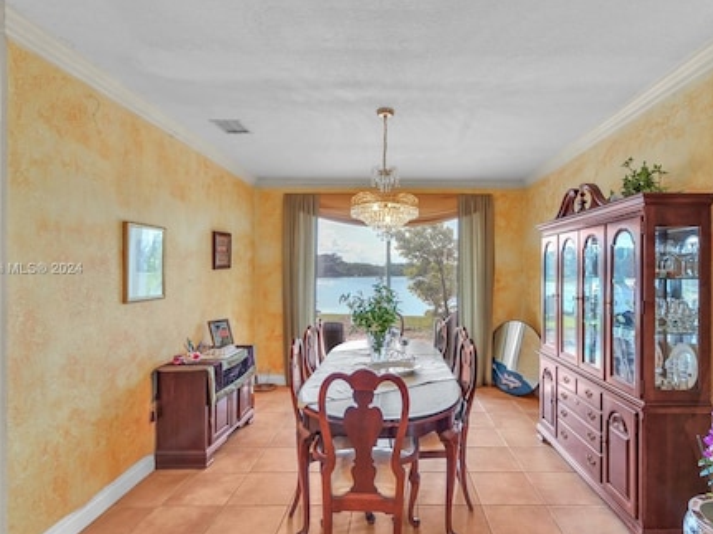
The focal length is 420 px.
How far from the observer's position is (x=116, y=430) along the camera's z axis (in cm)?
299

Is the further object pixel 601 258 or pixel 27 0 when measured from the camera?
pixel 601 258

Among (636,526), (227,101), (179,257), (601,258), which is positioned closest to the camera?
(636,526)

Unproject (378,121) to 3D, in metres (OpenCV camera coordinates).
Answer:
(0.20, -1.17, 3.41)

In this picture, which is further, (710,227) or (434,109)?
(434,109)

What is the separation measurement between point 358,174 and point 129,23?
3.23 metres

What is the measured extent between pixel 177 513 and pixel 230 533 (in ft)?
1.54

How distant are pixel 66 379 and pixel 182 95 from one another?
1966mm

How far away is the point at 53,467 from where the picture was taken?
248 cm

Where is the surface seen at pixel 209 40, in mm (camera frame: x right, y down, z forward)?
(-759, -1200, 2344)

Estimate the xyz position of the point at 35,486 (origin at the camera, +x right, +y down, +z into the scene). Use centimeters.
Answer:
(-163, 114, 237)

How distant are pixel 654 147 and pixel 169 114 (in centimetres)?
362

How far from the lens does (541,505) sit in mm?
2626

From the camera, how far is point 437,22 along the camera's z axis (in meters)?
2.02

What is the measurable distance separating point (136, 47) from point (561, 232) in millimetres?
3183

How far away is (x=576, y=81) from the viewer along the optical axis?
2575 millimetres

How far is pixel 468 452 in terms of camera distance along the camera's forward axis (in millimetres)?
3452

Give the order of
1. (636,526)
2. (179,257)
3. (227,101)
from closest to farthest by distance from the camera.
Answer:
(636,526) < (227,101) < (179,257)

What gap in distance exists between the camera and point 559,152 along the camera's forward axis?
4.12 metres

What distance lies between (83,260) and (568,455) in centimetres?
357

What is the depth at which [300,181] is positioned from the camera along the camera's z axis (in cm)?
569

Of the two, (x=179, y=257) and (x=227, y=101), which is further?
(x=179, y=257)

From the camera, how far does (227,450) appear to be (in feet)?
12.1
